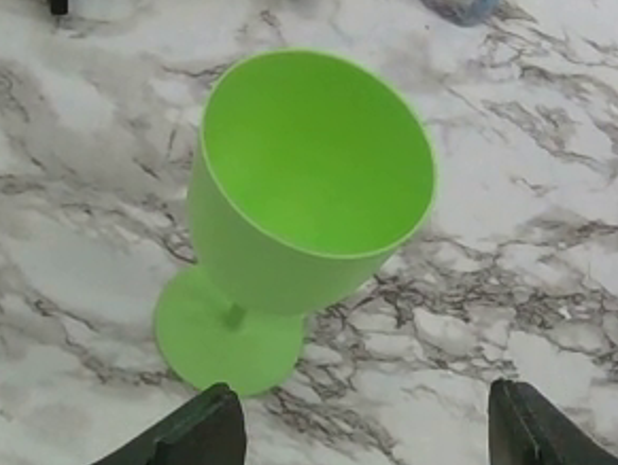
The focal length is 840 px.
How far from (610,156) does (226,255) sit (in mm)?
361

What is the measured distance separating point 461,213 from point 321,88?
21.0 cm

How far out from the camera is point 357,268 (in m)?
0.279

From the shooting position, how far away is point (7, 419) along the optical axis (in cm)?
37.7

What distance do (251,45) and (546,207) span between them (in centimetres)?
20.8

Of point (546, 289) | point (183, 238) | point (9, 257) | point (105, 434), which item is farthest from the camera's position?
point (546, 289)

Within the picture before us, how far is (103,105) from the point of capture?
467 mm

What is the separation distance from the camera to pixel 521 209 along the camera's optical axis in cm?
51.4

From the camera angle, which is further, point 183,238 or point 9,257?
point 183,238

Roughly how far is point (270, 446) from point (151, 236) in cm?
12.3

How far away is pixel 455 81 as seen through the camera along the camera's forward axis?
55.0 cm

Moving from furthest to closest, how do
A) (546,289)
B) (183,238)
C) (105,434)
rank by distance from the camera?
(546,289) > (183,238) > (105,434)

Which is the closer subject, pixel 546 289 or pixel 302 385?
pixel 302 385

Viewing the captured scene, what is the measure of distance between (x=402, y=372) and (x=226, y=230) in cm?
19.3

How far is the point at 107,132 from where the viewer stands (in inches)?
18.10

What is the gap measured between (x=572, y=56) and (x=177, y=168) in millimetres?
307

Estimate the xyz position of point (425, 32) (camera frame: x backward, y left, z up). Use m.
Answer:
(-0.564, -0.079, 0.133)

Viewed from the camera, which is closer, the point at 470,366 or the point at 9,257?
the point at 9,257

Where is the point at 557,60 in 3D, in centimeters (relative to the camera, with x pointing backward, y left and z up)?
(-58.8, -17.8, 12.3)

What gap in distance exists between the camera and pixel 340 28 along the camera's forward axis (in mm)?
543

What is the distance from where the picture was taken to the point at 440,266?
1.566ft

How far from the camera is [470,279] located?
479 mm

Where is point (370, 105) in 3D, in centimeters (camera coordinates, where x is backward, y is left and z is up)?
(-31.3, -2.4, 4.7)
